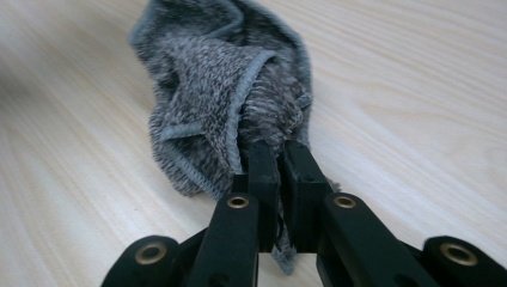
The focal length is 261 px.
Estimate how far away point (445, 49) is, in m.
0.19
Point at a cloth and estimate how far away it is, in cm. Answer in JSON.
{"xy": [221, 90], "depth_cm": 9.5}
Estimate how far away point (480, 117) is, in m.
0.17
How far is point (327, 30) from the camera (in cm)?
21.4
